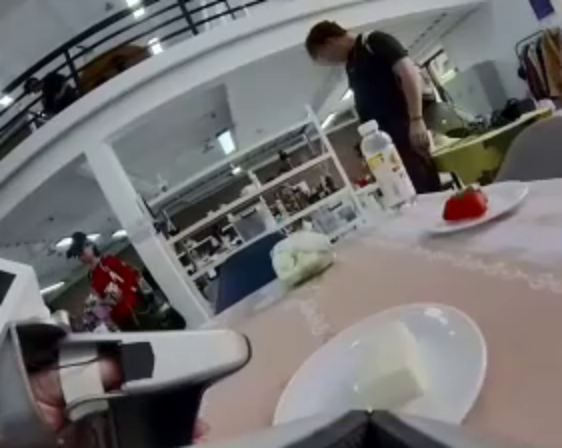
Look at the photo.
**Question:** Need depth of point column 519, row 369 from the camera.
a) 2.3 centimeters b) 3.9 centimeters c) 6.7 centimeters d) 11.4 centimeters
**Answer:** d) 11.4 centimeters

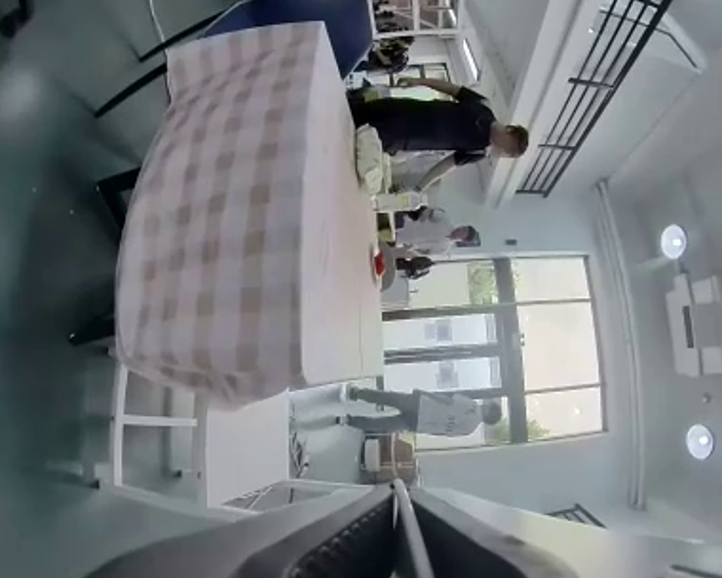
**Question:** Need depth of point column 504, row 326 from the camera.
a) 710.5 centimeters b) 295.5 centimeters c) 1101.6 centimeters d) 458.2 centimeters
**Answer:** d) 458.2 centimeters

